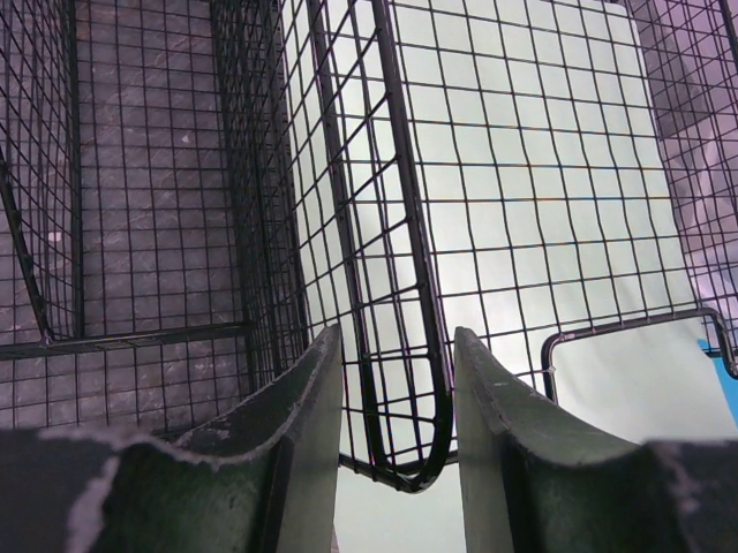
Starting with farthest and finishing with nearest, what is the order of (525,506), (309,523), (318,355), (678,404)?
(678,404) → (318,355) → (309,523) → (525,506)

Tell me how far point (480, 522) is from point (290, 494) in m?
0.04

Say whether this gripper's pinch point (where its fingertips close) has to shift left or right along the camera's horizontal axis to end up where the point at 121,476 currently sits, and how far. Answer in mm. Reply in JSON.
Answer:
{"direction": "left", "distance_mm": 27}

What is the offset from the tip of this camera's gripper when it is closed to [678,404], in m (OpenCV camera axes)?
(0.282, 0.103, 0.297)

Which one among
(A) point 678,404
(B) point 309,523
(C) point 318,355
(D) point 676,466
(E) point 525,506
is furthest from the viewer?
(A) point 678,404

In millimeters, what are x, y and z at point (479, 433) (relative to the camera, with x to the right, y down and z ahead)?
(20, 29, 90)

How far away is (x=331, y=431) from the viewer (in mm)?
108

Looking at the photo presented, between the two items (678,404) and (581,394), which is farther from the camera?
(678,404)

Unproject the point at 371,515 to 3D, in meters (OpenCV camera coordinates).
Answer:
(0.002, 0.161, 0.334)

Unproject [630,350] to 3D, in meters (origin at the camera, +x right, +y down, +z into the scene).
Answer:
(0.236, 0.067, 0.431)

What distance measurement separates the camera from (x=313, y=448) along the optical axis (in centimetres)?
8.5

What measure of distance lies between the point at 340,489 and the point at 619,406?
0.26 m

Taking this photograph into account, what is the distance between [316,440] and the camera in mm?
88

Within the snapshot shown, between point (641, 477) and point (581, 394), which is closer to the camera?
point (641, 477)

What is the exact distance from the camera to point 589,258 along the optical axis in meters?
0.43

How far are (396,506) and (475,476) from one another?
0.893ft

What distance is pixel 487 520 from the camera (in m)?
0.08

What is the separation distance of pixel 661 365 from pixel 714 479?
19.26 inches

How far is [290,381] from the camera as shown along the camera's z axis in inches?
4.01

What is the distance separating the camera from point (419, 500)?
0.35 metres

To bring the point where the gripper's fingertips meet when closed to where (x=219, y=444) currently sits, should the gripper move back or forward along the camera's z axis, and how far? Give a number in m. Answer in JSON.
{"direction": "back", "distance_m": 0.079}

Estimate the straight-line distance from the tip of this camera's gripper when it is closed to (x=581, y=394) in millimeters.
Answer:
319

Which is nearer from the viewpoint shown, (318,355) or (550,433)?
(550,433)

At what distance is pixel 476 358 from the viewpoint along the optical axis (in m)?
0.11

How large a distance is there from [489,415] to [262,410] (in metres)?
0.04

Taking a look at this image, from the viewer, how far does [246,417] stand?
8.5 centimetres

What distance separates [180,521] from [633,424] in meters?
0.47
